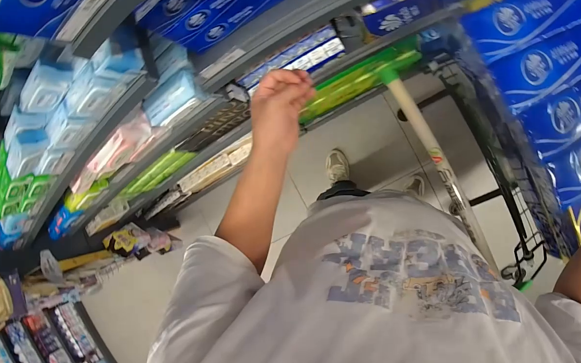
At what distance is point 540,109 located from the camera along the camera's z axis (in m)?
0.28

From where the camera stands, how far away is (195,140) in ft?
3.32

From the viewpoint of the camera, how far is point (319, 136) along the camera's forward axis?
4.771 ft

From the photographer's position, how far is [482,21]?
0.29m

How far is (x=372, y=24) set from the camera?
27.54 inches

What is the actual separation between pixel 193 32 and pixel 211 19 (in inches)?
1.71

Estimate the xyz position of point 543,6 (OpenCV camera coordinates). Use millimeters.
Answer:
(338, -249, 248)

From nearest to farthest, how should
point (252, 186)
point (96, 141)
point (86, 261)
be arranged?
1. point (252, 186)
2. point (96, 141)
3. point (86, 261)

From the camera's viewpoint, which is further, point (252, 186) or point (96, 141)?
point (96, 141)

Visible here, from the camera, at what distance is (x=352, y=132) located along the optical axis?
4.635 ft

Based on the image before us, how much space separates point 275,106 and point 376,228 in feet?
0.64

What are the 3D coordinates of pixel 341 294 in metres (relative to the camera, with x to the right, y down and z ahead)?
(0.042, 0.097, 0.241)

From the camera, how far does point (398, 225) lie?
354 mm

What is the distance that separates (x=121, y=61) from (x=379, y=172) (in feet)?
4.05

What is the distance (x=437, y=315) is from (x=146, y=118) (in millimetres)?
714

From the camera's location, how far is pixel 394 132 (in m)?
1.34

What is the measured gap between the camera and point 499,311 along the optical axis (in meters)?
0.20

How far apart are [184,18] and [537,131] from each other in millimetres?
593

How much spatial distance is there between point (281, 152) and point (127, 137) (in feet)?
1.43

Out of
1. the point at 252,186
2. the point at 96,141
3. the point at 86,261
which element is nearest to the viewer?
the point at 252,186

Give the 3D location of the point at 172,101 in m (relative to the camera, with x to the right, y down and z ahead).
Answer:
(-0.276, -0.182, 0.638)

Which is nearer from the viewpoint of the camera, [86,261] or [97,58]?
[97,58]

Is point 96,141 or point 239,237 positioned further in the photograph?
point 96,141
